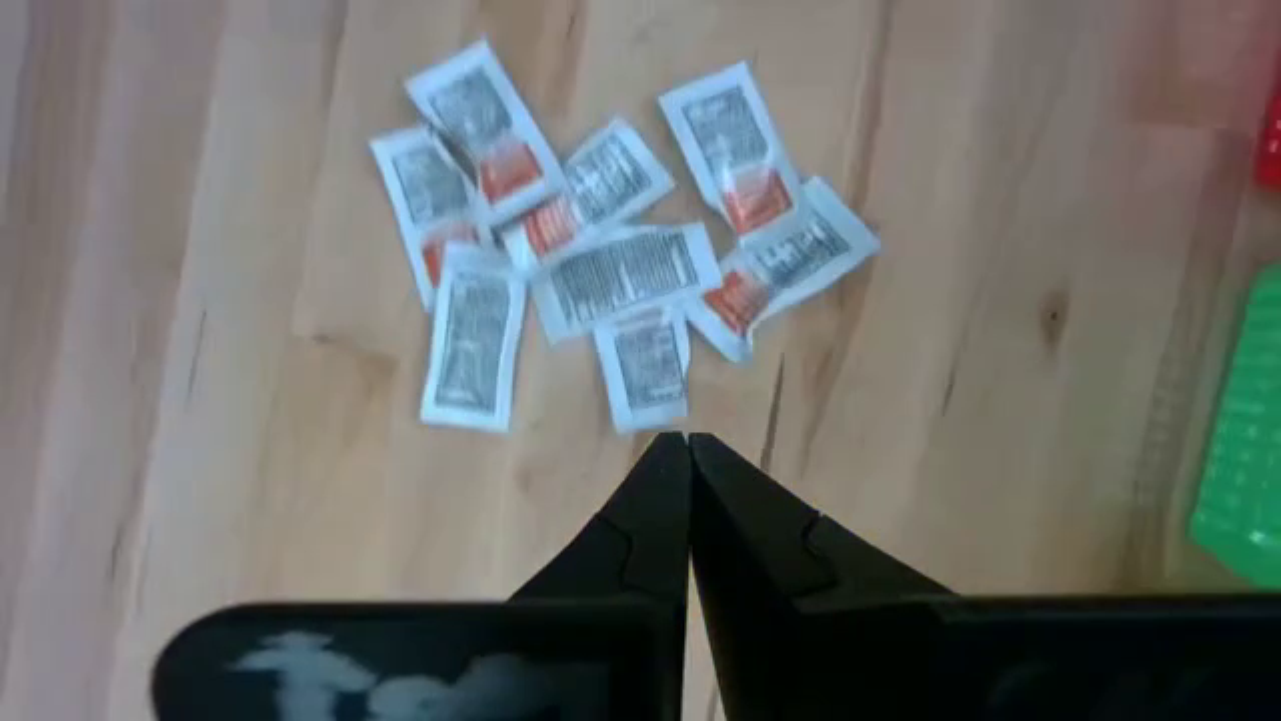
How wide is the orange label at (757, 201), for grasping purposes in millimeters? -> 21 mm.
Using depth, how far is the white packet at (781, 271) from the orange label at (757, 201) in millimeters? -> 25 mm.
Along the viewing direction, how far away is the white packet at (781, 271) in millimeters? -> 218 mm.
